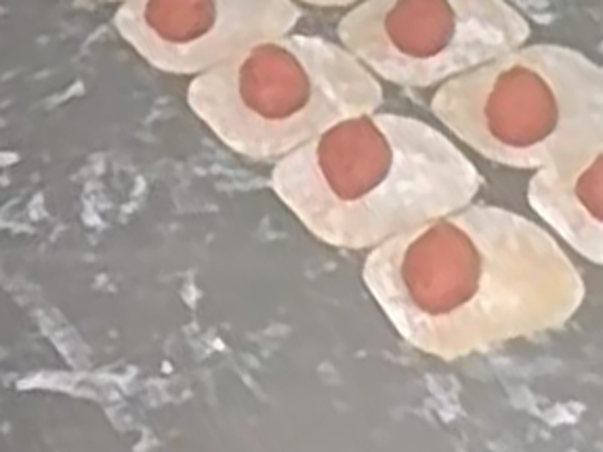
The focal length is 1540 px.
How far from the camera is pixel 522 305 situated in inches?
25.70

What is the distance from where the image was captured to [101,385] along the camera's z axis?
0.637 meters

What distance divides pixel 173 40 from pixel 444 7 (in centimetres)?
13.8

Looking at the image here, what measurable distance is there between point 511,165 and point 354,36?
0.113 m

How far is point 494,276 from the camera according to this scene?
0.660m

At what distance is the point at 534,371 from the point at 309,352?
3.67 inches

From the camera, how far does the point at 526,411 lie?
61.9cm

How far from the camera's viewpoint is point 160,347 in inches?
25.50

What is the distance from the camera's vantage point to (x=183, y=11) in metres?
0.787

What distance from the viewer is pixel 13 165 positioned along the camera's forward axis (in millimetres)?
724

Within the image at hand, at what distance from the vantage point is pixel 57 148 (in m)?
0.731

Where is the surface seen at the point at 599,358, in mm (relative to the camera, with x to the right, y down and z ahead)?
(123, 55, 637)

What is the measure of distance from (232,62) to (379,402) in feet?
0.704

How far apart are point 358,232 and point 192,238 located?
75 mm

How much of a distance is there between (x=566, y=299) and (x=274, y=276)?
0.126 meters

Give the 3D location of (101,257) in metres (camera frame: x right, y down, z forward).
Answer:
(-0.089, 0.014, 0.685)

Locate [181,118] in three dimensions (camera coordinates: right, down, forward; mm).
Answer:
(-58, -52, 747)

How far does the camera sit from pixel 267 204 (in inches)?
27.69
